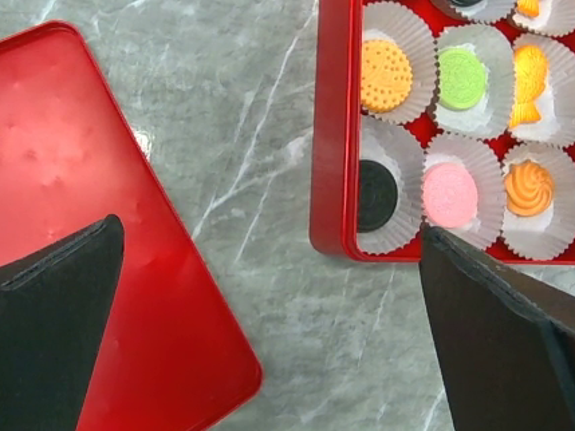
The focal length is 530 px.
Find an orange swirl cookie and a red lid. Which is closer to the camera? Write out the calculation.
Orange swirl cookie: pixel (528, 185), depth ≈ 37.7 cm
Red lid: pixel (2, 149), depth ≈ 29.0 cm
Comparison: 29.0 < 37.7
Closer: red lid
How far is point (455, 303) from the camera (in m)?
0.117
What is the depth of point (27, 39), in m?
0.297
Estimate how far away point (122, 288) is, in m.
0.302
